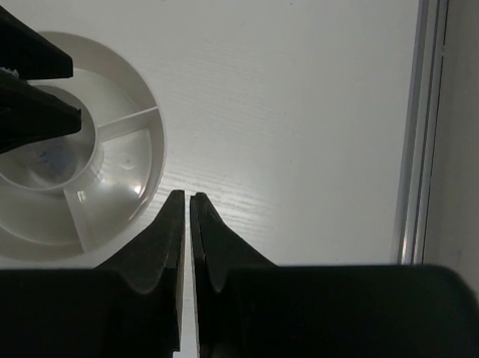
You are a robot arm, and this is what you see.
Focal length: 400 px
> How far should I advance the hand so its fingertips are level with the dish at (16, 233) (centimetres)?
Approximately 6.3 centimetres.
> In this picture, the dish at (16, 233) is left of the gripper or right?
It's left for the dish at (16, 233).
